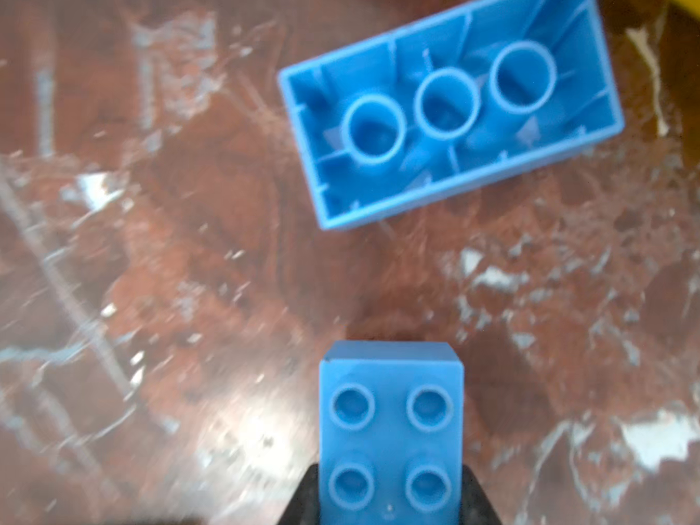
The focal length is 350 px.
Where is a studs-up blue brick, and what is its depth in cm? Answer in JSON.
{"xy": [392, 387], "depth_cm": 7.6}
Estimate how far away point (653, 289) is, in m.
0.095
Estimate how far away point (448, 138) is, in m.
0.074
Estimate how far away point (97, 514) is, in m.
0.109
